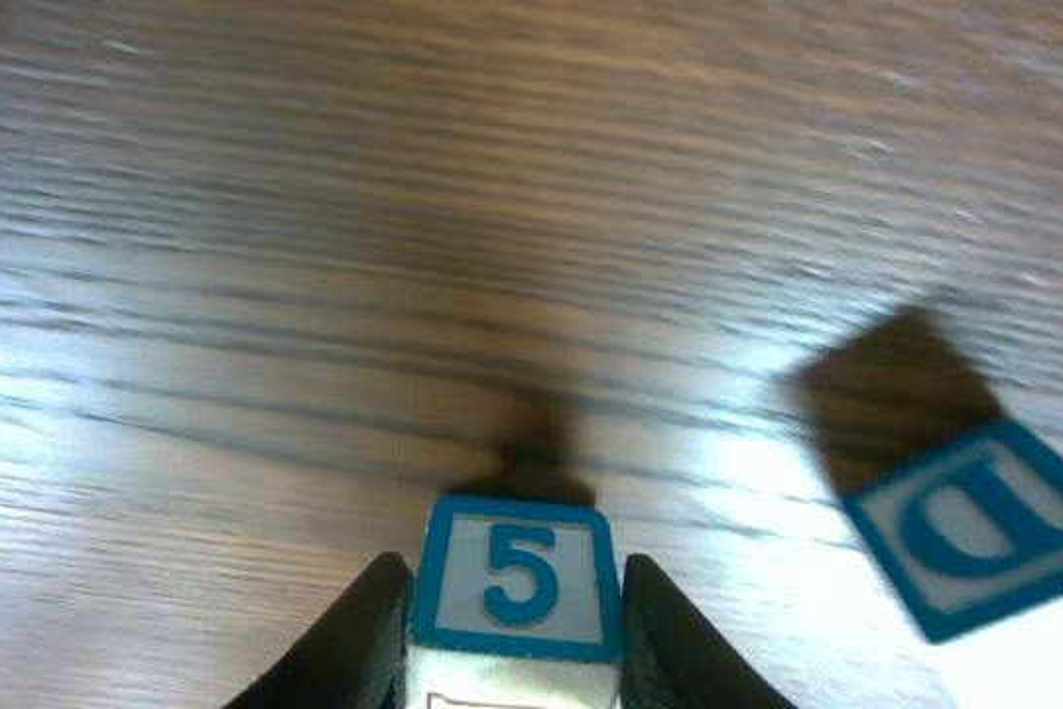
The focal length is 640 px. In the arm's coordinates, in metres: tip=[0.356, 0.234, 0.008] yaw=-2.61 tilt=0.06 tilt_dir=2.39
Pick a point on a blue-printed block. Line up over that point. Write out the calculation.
Blue-printed block: at (995, 532)
Spot straight below the gripper: (508, 587)
Gap right in the image ≈ 0.067 m
Gap up in the image ≈ 0.013 m
Image right, in the arm's axes = (cos(yaw), sin(yaw)) = (cos(-2.61), sin(-2.61)) = (-0.862, -0.507)
Image up, in the arm's axes = (-sin(yaw), cos(yaw)) = (0.507, -0.862)
Move = gap right · image right + gap up · image up = 0.067 · (-0.862, -0.507) + 0.013 · (0.507, -0.862) = (-0.051, -0.045) m
New position = tip + move = (0.356, 0.234) + (-0.051, -0.045) = (0.305, 0.189) m
Length of the move = √((-0.051)² + (-0.045)²) = 0.068 m
Lined up already (within 0.02 m)? 0.068 ≥ 0.02, so no
